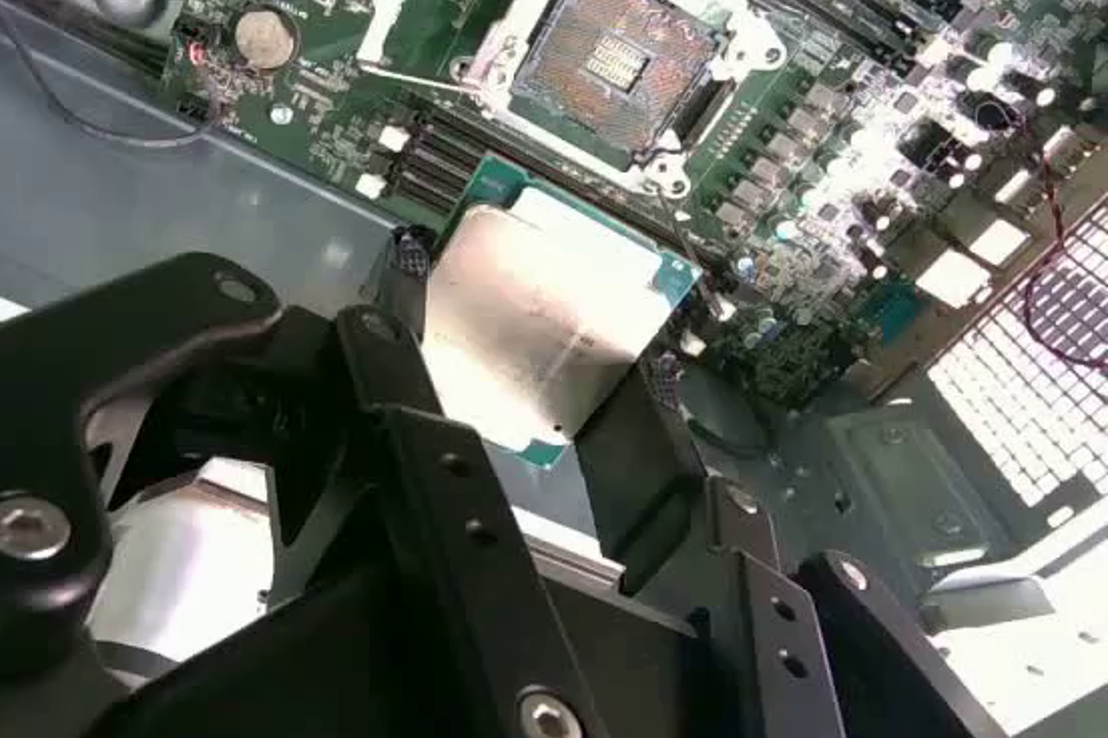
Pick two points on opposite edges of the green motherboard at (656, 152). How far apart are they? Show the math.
True size: about 29.7 cm
Edges: (267, 152), (1084, 152)
Size in pixels = 1084 - 267 = 817 px
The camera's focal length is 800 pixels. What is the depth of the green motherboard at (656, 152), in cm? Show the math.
Depth = focal length * true size / size in pixels = 800 * 29.7 / 817 = 29.1 cm
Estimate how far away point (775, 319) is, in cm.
33.3
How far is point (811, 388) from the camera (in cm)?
35.7
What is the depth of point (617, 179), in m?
0.305
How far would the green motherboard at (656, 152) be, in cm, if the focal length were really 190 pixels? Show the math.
Depth = focal length * true size / size in pixels = 190 * 29.7 / 817 = 6.9 cm
